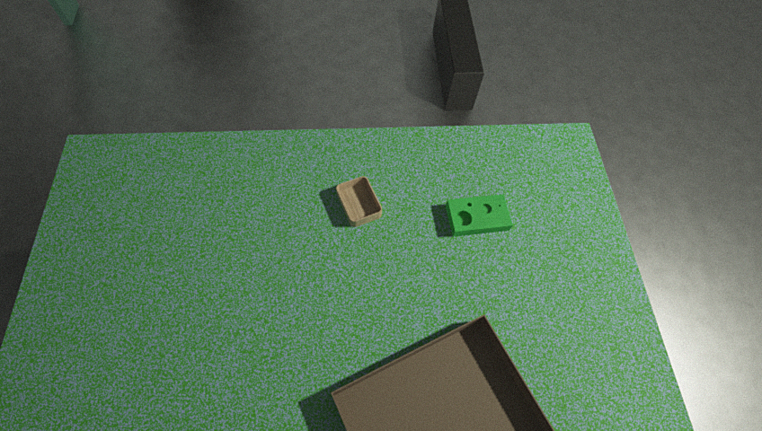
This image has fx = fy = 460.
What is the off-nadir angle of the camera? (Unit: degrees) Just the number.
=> 28
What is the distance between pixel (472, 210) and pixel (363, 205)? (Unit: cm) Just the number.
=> 20.2
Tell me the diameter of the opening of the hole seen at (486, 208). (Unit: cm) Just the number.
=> 2.1
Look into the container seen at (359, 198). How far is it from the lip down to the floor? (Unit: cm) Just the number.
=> 2.1
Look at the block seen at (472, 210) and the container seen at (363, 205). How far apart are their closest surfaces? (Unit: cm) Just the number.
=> 12.4
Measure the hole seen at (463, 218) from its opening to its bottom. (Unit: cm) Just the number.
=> 1.2
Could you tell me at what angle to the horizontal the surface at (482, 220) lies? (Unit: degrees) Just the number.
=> 0
